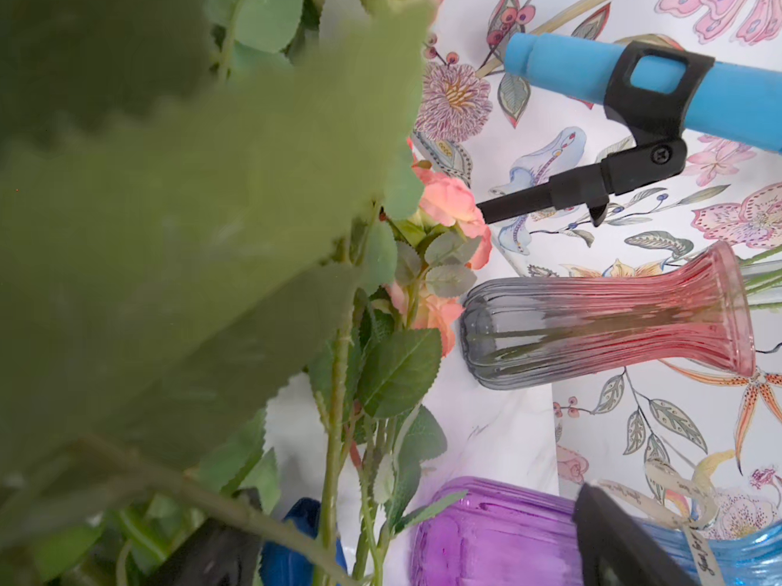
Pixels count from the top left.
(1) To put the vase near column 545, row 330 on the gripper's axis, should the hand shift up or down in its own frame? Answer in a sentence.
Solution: For pointing at the vase near column 545, row 330, the required vertical shift in the gripper frame is down.
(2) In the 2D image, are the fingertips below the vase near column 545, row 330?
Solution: Yes.
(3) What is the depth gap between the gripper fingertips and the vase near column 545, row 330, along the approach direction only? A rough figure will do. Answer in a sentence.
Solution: The forward distance from the fingertips along the tool axis to the vase near column 545, row 330 is 228 mm.
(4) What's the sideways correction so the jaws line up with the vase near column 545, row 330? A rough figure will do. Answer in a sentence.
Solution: For the fingers to line up with the vase near column 545, row 330, the hand should shift 108 mm right.
